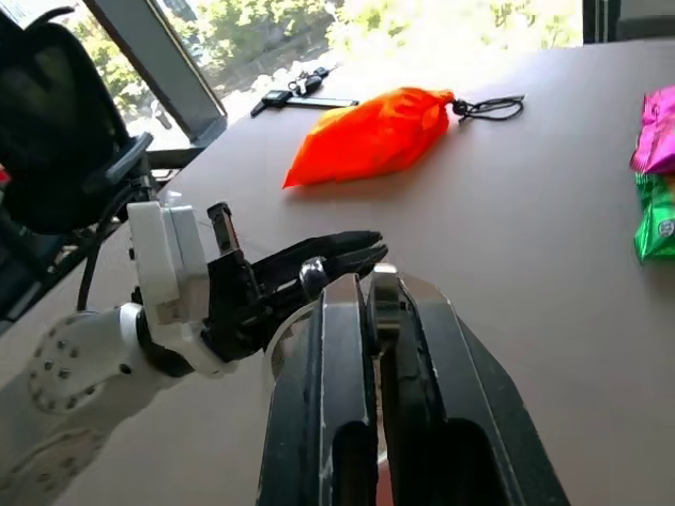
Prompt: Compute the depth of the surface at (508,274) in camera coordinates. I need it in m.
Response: about 0.329 m

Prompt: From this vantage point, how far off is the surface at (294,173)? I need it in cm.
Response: about 49.2 cm

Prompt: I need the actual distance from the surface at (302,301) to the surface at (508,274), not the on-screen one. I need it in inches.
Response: about 7.4 in

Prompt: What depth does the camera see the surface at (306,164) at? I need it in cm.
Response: about 48.2 cm

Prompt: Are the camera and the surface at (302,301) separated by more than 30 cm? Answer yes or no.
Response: no

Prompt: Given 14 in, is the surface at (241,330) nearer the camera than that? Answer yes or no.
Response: yes

